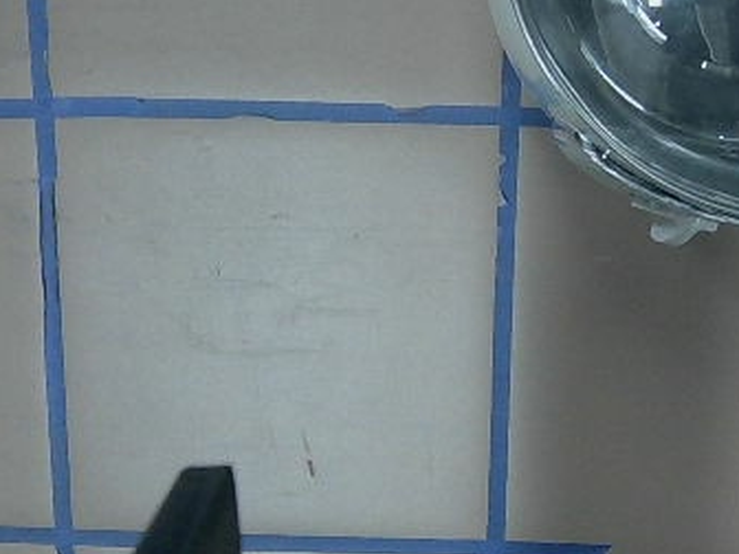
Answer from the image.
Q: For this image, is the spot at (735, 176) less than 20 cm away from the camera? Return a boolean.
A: False
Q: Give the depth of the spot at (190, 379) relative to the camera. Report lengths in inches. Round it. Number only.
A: 22
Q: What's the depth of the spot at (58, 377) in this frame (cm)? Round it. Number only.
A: 57
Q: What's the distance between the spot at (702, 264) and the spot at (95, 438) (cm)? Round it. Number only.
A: 34
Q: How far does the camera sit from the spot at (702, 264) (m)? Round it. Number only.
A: 0.52
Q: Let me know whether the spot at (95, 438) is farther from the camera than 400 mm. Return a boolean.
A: True
